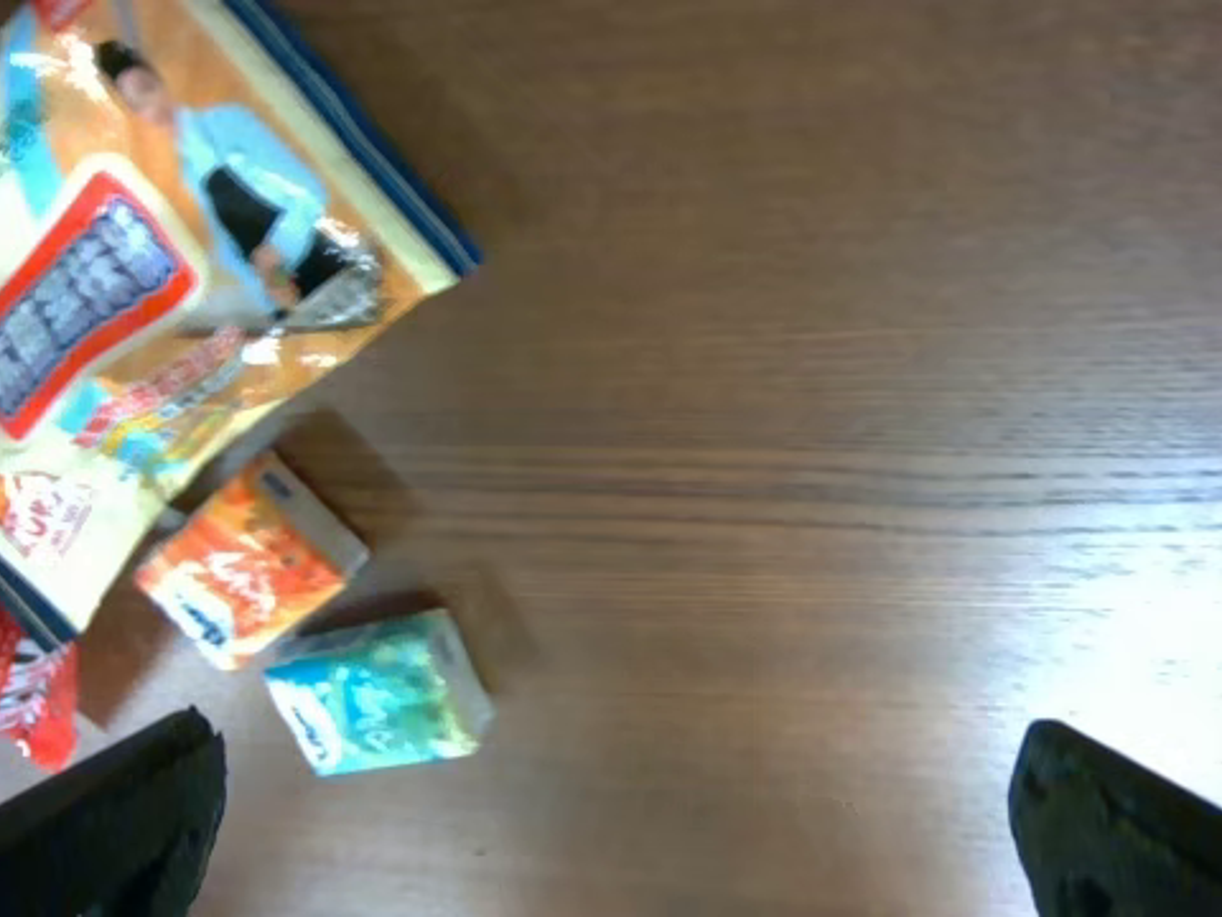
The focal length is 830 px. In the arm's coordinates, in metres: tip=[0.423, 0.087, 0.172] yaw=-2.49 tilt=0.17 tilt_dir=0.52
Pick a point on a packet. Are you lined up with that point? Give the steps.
Packet: at (171, 233)
Going straight down, the gripper lands at: (713, 345)
Offset right in the picture ≈ -0.164 m
Offset up in the picture ≈ 0.033 m
Picture right, in the arm's axes = (cos(yaw), sin(yaw)) = (cos(-2.49), sin(-2.49)) = (-0.795, -0.606)
Picture up, in the arm's axes = (-sin(yaw), cos(yaw)) = (0.606, -0.795)
Move = offset right × picture right + offset up × picture up = -0.164 × (-0.795, -0.606) + 0.033 × (0.606, -0.795) = (0.150, 0.073) m
Goal = tip + move = (0.423, 0.087) + (0.150, 0.073) = (0.573, 0.160) m
Distance to move = √(0.150² + 0.073²) = 0.167 m
Lined up (within 0.02 m)? 0.167 ≥ 0.02, so no
